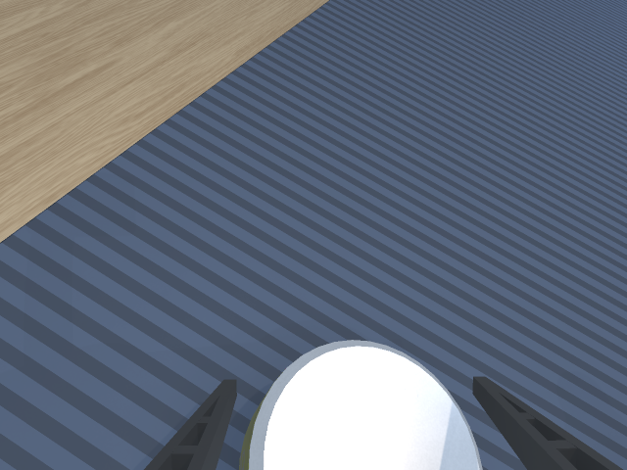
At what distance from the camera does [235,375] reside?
17.8 cm

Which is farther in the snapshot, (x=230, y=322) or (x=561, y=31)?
(x=561, y=31)

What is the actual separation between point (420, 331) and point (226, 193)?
0.417 feet

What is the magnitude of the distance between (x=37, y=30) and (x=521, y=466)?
5.300 ft

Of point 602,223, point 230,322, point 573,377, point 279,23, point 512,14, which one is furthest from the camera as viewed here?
point 279,23

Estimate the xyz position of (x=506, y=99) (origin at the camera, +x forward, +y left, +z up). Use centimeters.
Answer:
(37.8, -17.3, 12.2)

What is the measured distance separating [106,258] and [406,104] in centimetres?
24.5

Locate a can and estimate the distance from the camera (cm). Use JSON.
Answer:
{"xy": [358, 415], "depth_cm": 14.7}

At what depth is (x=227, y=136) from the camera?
10.16 inches

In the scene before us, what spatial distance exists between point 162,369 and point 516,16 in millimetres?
547

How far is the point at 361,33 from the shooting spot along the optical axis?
0.38 metres

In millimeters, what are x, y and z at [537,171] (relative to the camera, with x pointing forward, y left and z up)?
(326, -173, 49)

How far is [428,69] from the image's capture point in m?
0.37

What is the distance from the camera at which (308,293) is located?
21.1 centimetres

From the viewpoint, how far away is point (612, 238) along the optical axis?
0.30 metres

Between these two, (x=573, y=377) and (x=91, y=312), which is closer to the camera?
(x=91, y=312)

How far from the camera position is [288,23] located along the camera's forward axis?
1698 mm

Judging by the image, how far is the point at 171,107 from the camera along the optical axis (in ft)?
4.11
